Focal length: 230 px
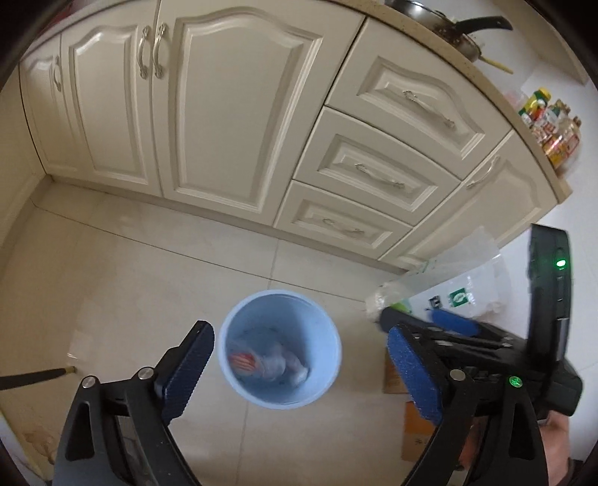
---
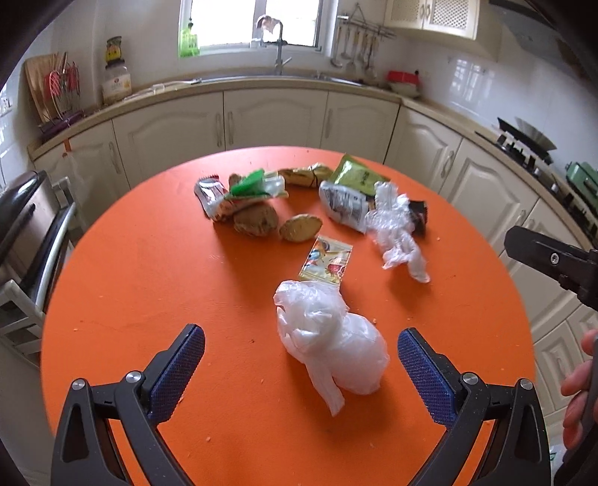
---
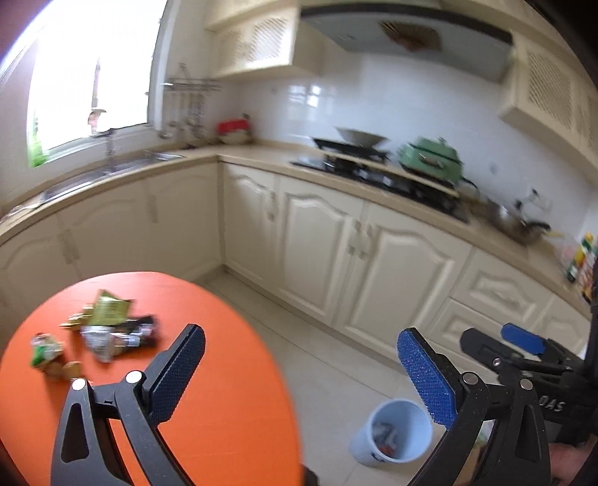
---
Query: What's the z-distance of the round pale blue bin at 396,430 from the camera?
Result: roughly 27.5 inches
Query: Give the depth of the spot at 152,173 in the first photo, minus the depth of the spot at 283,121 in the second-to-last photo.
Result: -9.5 inches
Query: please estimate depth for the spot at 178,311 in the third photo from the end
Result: roughly 24.2 inches
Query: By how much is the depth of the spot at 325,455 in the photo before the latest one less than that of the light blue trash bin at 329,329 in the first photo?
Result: 14.4 inches
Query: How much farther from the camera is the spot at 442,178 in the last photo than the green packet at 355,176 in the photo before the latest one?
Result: 15.0 inches
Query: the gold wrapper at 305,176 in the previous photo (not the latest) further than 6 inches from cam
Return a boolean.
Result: true
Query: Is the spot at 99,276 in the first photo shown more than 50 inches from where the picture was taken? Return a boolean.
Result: false
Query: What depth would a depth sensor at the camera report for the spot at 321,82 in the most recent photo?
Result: roughly 46.3 inches
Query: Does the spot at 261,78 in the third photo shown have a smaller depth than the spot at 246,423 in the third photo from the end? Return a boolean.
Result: false
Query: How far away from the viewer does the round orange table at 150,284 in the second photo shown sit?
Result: roughly 9.6 inches
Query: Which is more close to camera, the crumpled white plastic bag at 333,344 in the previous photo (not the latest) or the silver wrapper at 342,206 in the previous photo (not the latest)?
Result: the crumpled white plastic bag
